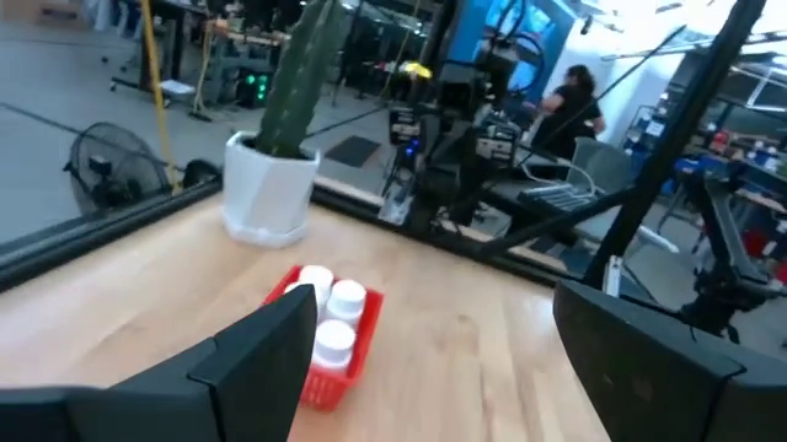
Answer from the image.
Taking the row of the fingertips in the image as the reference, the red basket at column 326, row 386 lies below it.
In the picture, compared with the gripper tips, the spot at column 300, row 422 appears lower.
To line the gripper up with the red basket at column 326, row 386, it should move 2.9 inches to the left and 7.9 inches down.
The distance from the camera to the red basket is 13.9 inches.
